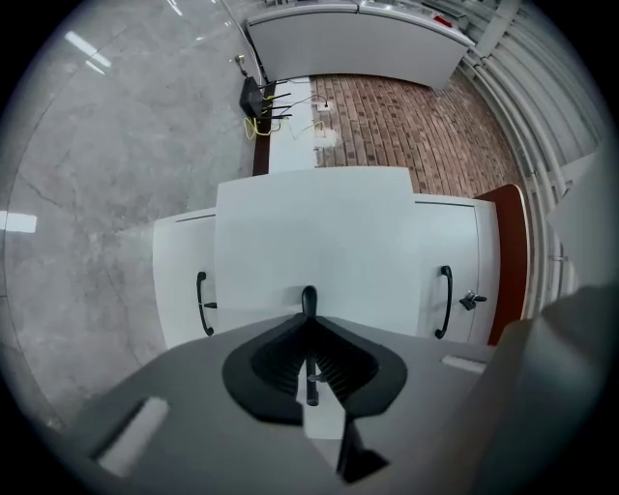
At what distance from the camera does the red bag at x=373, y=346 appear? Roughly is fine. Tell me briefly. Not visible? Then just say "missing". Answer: missing
Where in the image do you see a thin dark handle, and how far from the camera (in m)? Not visible? Then just say "missing". Answer: x=307, y=300, 0.11 metres
